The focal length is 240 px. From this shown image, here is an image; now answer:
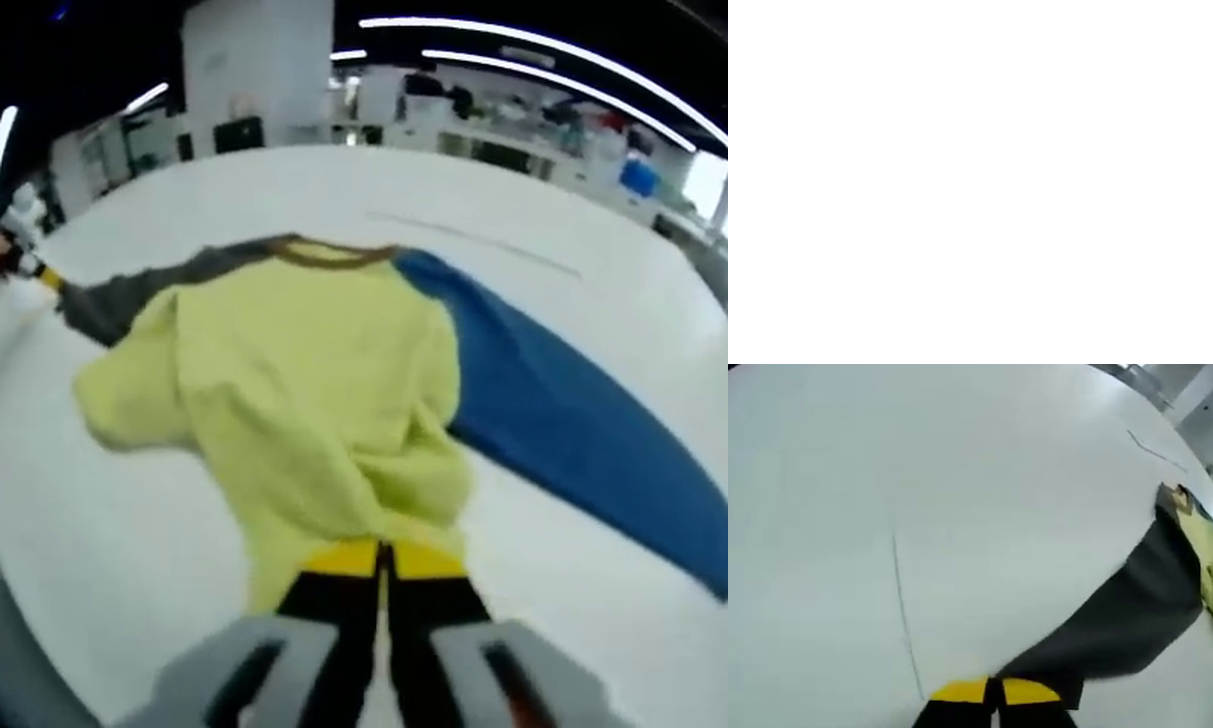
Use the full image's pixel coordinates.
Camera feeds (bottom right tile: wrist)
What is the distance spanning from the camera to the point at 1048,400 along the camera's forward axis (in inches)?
13.06

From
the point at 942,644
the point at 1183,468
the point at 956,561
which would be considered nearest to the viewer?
the point at 942,644

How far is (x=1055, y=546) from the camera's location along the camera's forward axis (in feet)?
0.617

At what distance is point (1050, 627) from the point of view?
0.155m

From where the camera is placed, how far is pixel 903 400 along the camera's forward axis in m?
0.242

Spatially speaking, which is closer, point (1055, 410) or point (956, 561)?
point (956, 561)

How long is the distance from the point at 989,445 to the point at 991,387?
15.5 cm

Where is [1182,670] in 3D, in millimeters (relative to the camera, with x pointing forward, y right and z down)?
(161, 237, 131)

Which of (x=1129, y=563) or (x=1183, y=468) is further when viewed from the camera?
(x=1183, y=468)

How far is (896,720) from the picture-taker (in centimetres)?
10.7

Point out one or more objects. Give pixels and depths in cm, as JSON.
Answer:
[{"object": "grey sleeve", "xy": [1119, 621], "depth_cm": 15.8}]

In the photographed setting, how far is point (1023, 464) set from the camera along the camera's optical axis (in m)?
0.227

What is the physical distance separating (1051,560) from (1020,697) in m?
0.119

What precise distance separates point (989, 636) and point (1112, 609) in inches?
4.21

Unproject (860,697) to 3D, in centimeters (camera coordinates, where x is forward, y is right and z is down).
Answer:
(10.9, -6.7, 8.5)

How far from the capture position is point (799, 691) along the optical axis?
99mm

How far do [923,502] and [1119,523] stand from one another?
0.204 meters

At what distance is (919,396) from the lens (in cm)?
25.1
